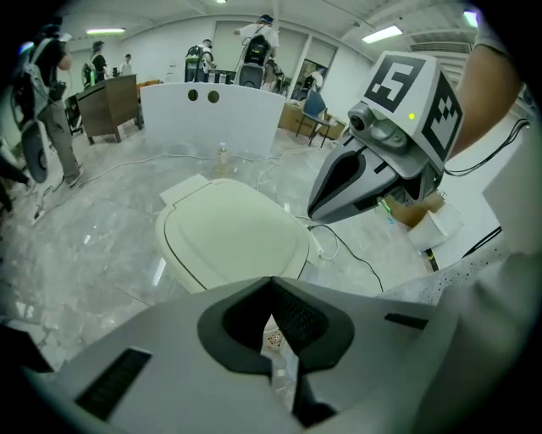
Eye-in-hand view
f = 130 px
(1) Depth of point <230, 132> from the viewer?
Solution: 1.06 metres
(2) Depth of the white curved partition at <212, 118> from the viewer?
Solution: 0.96 metres
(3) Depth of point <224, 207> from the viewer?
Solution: 0.23 metres
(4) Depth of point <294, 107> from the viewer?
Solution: 1.95 metres
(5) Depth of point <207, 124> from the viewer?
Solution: 0.99 metres
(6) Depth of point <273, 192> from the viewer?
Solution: 0.95 metres
